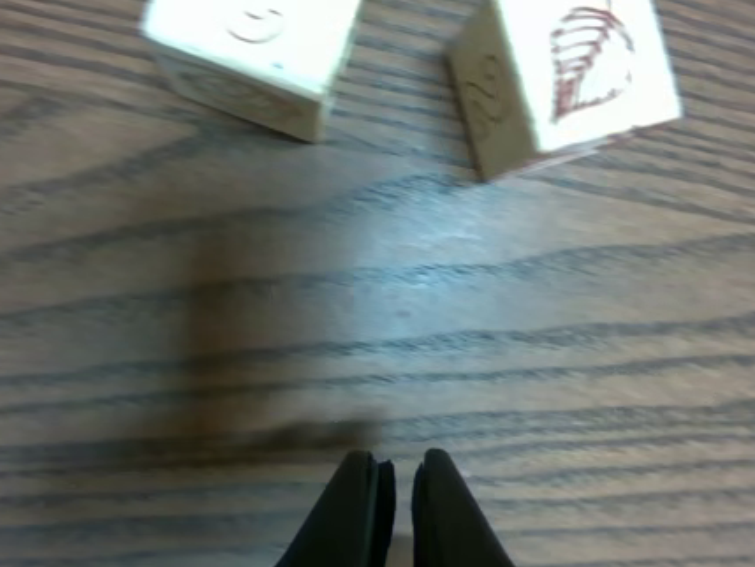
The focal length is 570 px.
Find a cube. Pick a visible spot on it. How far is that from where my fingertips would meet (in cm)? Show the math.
Where the fingertips would meet: at (377, 481), depth ≈ 9.5 cm
Cube: at (564, 78), depth ≈ 10.0 cm
Forward = object depth − fingertip depth = 10.0 − 9.5 = 0.5 cm
Right of the fingertips ≈ 3.3 cm
Down from the fingertips ≈ -6.9 cm
Total distance = √(forward² + right² + down²) = √(0.5² + 3.3² + (-6.9)²) = 7.7 cm
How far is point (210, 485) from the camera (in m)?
0.118
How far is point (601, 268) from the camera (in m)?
0.133
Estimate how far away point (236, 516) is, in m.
0.118
